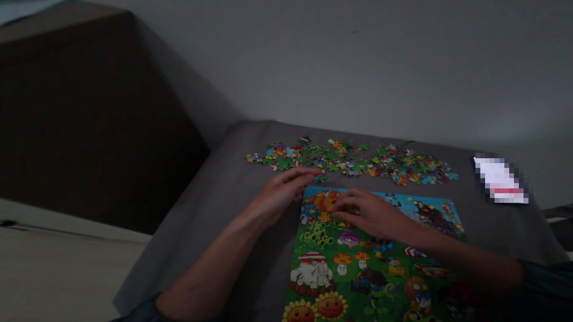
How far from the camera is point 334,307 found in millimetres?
217

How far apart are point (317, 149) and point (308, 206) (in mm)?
176

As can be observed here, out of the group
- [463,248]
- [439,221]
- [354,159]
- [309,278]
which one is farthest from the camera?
[354,159]

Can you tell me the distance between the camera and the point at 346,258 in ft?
0.869

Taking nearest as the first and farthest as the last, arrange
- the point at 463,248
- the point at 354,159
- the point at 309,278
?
the point at 463,248 → the point at 309,278 → the point at 354,159

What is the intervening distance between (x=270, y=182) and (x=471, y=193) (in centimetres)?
42.3

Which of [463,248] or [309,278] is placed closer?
[463,248]

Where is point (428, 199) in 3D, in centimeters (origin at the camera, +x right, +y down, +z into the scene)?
(28.5, 10.2, 34.2)

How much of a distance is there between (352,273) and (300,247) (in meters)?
0.091

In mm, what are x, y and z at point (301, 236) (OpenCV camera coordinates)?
(24, 161, 292)

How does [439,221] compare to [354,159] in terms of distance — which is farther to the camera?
[354,159]

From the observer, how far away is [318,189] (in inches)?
14.34

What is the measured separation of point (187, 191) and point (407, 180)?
432mm

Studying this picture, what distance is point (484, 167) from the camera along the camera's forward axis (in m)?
0.415

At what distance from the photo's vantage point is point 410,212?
0.320 m

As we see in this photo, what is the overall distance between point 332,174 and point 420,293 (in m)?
0.289

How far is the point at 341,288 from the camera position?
0.767 feet

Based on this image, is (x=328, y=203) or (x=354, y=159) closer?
(x=328, y=203)

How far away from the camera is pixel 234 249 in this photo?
226 mm

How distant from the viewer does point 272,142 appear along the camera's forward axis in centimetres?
46.0

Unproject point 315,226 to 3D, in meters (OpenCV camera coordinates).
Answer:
(0.048, 0.147, 0.304)

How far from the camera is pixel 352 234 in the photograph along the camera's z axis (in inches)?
11.46

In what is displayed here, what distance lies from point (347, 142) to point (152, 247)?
44.1 centimetres
